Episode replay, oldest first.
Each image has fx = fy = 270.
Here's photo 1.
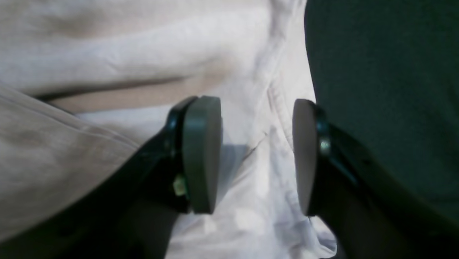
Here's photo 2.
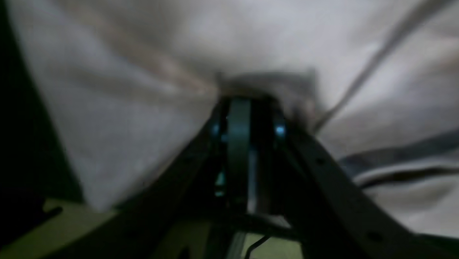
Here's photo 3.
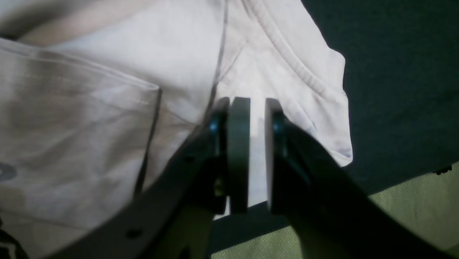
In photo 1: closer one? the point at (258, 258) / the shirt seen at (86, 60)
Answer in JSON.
{"result": "shirt seen at (86, 60)"}

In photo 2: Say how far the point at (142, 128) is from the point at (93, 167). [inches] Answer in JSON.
{"result_in": 1.5}

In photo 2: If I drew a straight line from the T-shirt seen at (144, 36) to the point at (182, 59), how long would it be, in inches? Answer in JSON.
{"result_in": 0.7}

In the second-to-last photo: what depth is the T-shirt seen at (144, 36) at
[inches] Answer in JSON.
{"result_in": 4.4}

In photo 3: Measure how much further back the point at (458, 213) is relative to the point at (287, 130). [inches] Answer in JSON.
{"result_in": 38.5}

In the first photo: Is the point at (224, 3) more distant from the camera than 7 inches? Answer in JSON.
{"result": false}

